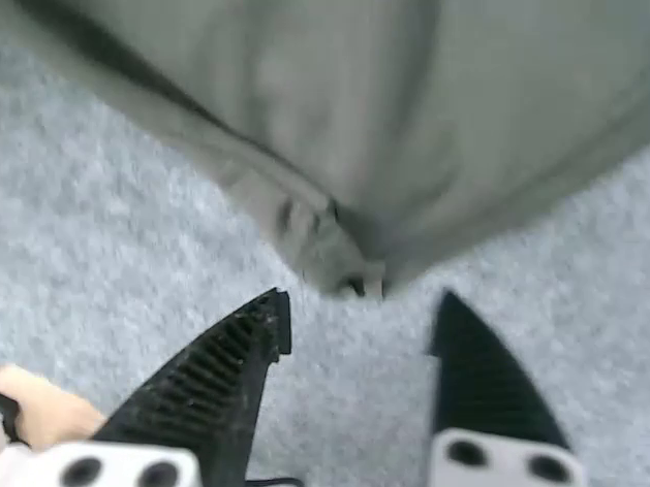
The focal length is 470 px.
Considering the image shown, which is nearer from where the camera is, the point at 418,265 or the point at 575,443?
the point at 418,265

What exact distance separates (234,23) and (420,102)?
0.07 metres

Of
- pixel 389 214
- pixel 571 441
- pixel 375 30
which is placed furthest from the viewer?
pixel 571 441

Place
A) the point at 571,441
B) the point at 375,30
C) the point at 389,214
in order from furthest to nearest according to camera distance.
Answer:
the point at 571,441 > the point at 389,214 > the point at 375,30

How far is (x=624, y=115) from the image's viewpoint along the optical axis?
0.554 feet

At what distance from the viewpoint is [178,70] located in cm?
16.2

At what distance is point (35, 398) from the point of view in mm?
223

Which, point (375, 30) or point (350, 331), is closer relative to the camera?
point (375, 30)

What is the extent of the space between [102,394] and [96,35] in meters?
0.16

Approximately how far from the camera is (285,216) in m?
0.18

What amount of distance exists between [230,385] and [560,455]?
61mm

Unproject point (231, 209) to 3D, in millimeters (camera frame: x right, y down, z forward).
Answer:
(-36, -13, 182)

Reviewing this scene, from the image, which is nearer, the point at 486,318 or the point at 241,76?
the point at 241,76

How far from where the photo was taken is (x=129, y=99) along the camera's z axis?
0.17m

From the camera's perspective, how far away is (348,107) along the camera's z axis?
0.17m

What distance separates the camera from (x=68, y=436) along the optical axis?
9.20 inches

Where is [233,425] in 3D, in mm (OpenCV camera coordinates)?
(-18, 35, 90)

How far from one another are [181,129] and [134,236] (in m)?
0.05

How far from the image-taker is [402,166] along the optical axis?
176mm

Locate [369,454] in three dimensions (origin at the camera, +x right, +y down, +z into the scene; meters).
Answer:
(0.022, 0.107, 0.239)

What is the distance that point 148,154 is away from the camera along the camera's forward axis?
173mm

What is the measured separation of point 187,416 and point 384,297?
0.12 metres

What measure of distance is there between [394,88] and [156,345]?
0.484 ft
